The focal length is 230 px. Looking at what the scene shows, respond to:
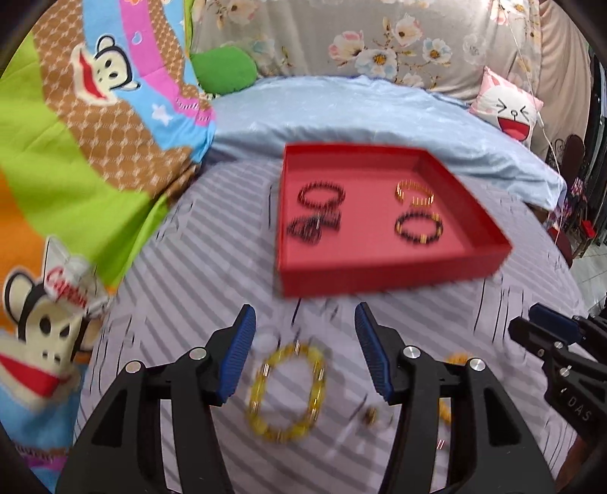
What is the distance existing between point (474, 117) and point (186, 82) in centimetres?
118.8

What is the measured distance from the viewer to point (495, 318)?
173mm

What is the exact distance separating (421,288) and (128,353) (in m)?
0.291

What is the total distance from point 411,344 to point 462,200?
0.209m

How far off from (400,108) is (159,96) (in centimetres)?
68.4

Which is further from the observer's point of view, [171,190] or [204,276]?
[171,190]

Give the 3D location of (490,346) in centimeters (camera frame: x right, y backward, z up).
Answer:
(17.9, -15.4, -9.5)

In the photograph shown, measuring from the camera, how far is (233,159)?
47.2 cm

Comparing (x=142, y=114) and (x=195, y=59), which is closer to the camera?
(x=142, y=114)

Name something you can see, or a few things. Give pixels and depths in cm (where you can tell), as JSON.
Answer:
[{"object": "cartoon monkey quilt", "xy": [76, 152]}, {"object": "light blue blanket", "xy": [342, 110], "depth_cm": 53.2}, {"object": "small ring", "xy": [370, 416]}, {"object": "yellow bead bracelet", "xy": [288, 391]}, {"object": "orange-yellow bracelet", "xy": [452, 361]}, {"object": "red tray", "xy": [379, 272], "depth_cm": 17.7}]

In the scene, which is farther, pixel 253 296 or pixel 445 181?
pixel 445 181

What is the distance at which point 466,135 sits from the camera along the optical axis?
0.499 metres

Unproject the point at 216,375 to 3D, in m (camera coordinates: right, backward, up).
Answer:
(-0.030, -0.067, -0.044)

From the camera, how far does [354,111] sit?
1.743ft

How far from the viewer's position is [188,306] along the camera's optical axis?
0.199 metres

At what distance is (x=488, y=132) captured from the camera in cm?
60.4

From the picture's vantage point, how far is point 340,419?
0.133 metres

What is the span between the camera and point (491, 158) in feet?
1.424
